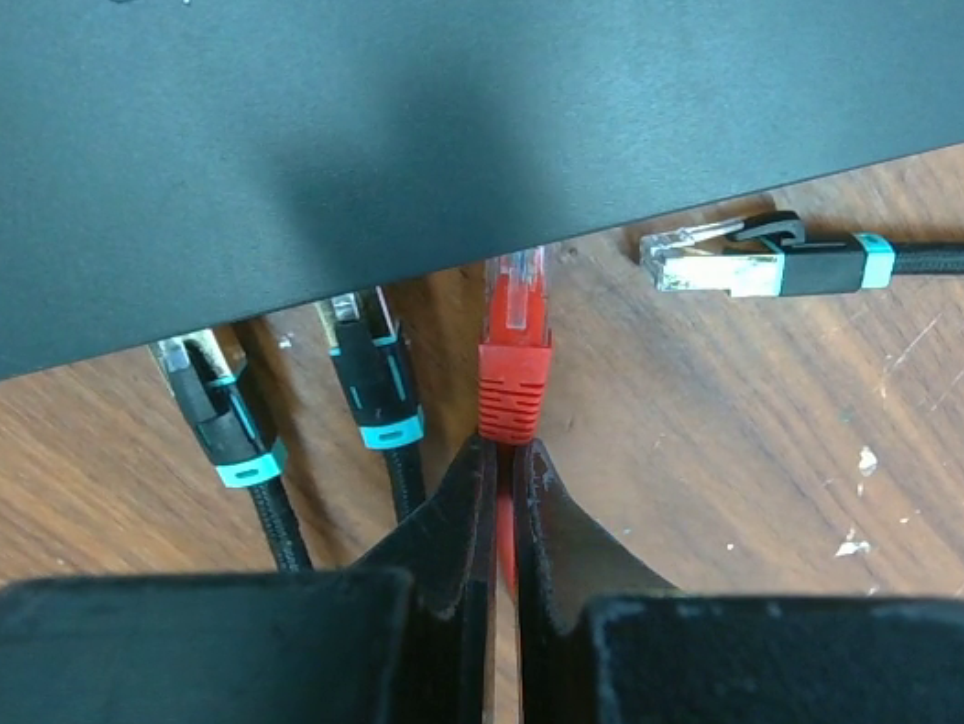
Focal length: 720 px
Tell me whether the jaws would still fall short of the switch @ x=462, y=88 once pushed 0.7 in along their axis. No
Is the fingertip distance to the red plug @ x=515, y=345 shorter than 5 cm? Yes
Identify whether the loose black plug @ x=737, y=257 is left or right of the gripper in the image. right
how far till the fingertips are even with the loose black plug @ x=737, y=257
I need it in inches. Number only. 0.5
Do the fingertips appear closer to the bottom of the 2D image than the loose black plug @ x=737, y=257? Yes
